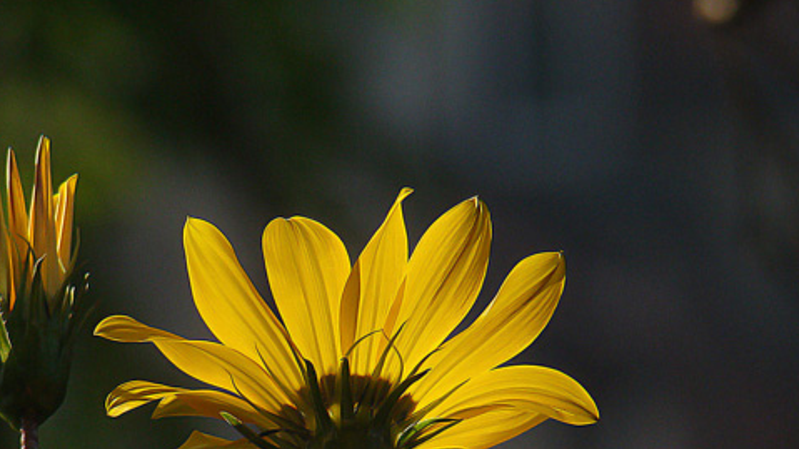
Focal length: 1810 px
Input: how far apart the calyx of flower at pixel x=27, y=346 and the yellow petal at pixel x=201, y=361
Reply in plain English.
Output: The actual distance between the calyx of flower at pixel x=27, y=346 and the yellow petal at pixel x=201, y=361 is close to 3.3 centimetres.
